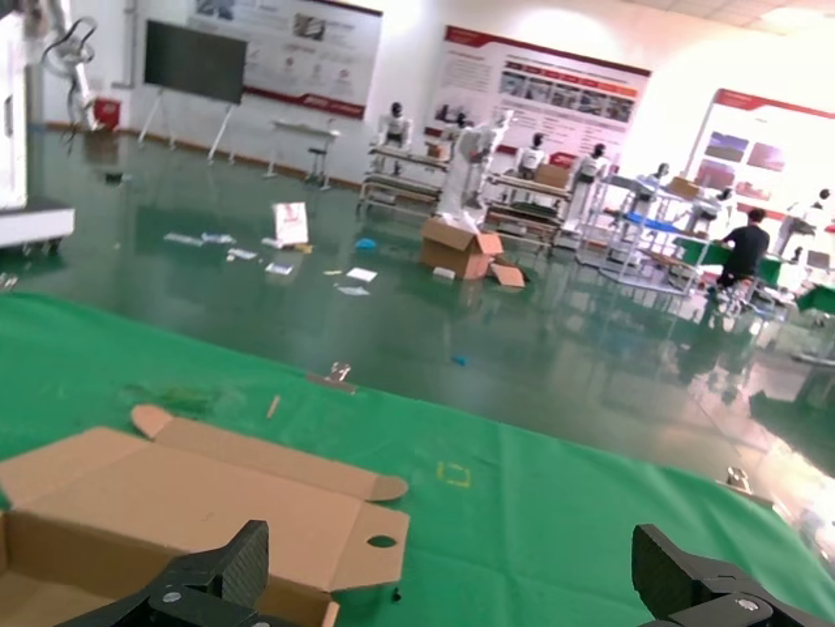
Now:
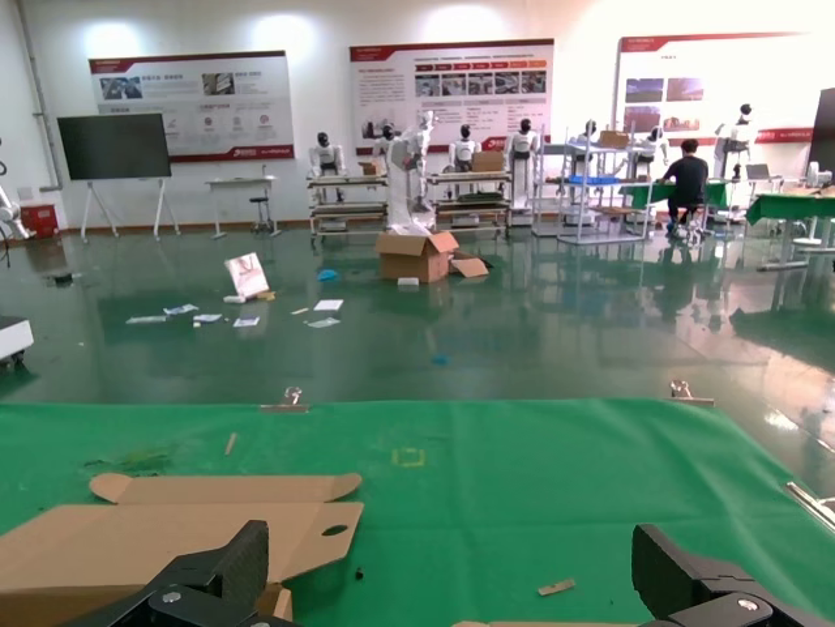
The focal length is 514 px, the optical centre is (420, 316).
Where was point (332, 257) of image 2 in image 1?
[372, 227]
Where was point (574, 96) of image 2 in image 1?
[655, 134]
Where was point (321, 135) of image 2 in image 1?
[396, 105]
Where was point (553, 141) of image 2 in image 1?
[621, 173]
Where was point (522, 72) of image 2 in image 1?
[610, 96]
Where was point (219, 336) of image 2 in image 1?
[248, 275]
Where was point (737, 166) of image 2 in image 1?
[799, 249]
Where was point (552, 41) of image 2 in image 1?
[649, 73]
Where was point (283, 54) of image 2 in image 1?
[380, 15]
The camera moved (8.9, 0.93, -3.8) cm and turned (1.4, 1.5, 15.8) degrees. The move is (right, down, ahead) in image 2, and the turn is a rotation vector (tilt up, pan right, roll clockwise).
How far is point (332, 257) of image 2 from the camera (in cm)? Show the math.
In image 1: (372, 227)
Lens distortion: small
With the camera's turn undone = (372, 227) rotated by (-1.4, -1.5, -15.8) degrees = (338, 258)
Parallax in x = 338 - 332 = 6 px, too small to triangulate
Depth by eye ≈ 570.1 cm
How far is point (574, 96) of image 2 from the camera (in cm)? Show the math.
In image 1: (655, 134)
Lens distortion: small
With the camera's turn undone = (655, 134) rotated by (-1.4, -1.5, -15.8) degrees = (582, 96)
Parallax in x = 582 - 574 = 8 px, too small to triangulate
Depth by eye ≈ 650.2 cm
